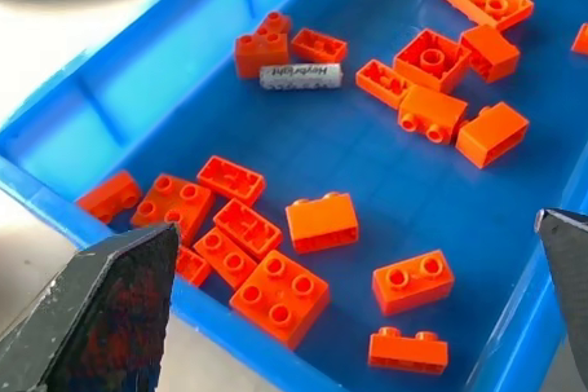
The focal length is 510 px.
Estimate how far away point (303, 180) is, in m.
0.254
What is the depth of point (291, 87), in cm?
28.1
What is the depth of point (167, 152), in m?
0.269
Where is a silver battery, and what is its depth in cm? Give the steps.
Location: (309, 74)
Endpoints: (260, 78), (341, 75)
Size in pixels = sqrt((341 - 260)**2 + (78 - 75)**2) = 81 px
Physical size ~ 4.5 cm
Distance from the camera = focal length * physical size / size in pixels = 510 * 4.5 / 81 = 28.3 cm
